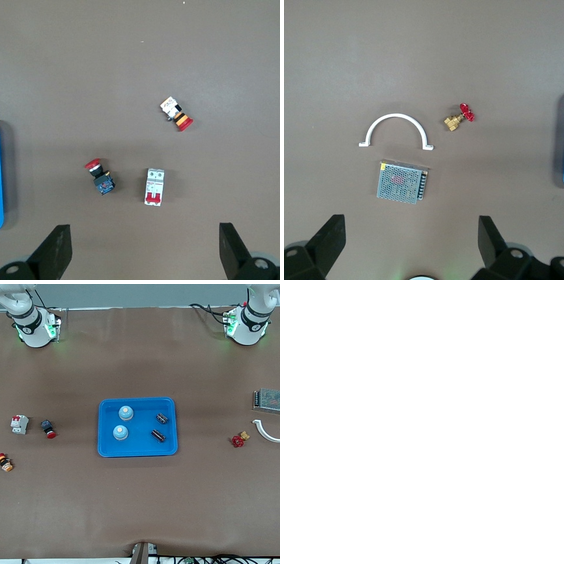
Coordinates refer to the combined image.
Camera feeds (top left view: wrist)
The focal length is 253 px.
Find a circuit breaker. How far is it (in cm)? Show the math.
Pixel: (154, 187)
Edge pixels: (152, 205), (156, 168)
Apparent size = √((156 − 152)² + (205 − 168)²) = 37 px
Actual size ≈ 7.7 cm
Depth = focal length × actual size / apparent size = 253 × 7.7 / 37 = 52.7 cm
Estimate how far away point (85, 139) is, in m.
0.58
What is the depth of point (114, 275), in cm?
61.2
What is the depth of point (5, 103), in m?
0.57
